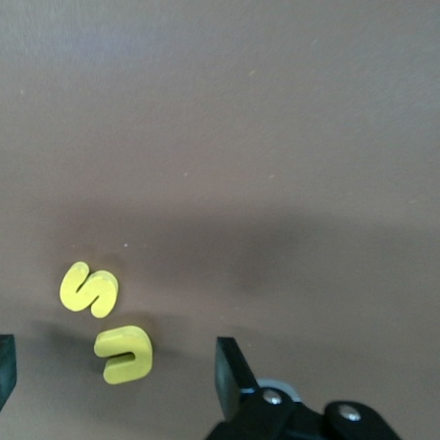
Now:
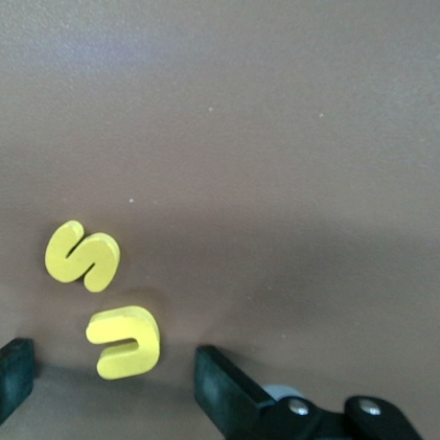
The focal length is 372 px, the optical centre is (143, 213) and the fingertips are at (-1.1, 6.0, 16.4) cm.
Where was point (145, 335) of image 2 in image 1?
[140, 349]
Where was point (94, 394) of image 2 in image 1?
[101, 395]
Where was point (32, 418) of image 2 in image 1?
[51, 416]
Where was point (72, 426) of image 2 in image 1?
[85, 420]
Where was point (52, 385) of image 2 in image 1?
[67, 390]
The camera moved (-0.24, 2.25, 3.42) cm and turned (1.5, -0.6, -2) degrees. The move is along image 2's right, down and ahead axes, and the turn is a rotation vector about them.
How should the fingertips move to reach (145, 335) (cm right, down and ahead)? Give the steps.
In image 1: (140, 349)
Lens distortion: small
Corrected for the turn = (140, 349) rotated by (-1.5, 0.6, 2) degrees = (139, 360)
Shift in y = 360 - 335 = 25 px
Pixels from centre = 360 - 213 = 147 px
Depth = (focal length × move down - pixels from centre × move ahead) / shift = (372 × 2.25 - 147 × 3.42) / 25 = (837 - 502.74) / 25 = 334.26 / 25 = 13.4 cm
Right of the camera = (x - centre x) × depth / focal length = (145 - 143) × 13.4 / 372 = 0.1 cm
Down from the camera = (y - centre y) × depth / focal length = (335 - 213) × 13.4 / 372 = 4.4 cm
From the fingertips = (right, down, depth) - fingertips = (0.1, 4.4, 13.4) - (-1.1, 6.0, 16.4) = (1.2, -1.6, -3.0) cm
Between the fingers? no
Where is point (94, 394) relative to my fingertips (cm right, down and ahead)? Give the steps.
In image 1: (101, 395)
Lens distortion: small, but there's too little parallax to triangulate reliably
Depth by eye ≈ 14.4 cm
Right of the camera = (x - centre x) × depth / focal length = (94 - 143) × 14.4 / 372 = -1.9 cm
Down from the camera = (y - centre y) × depth / focal length = (394 - 213) × 14.4 / 372 = 7.0 cm
From the fingertips = (right, down, depth) - fingertips = (-1.9, 7.0, 14.4) - (-1.1, 6.0, 16.4) = (-0.8, 1.0, -2.0) cm
Between the fingers? yes
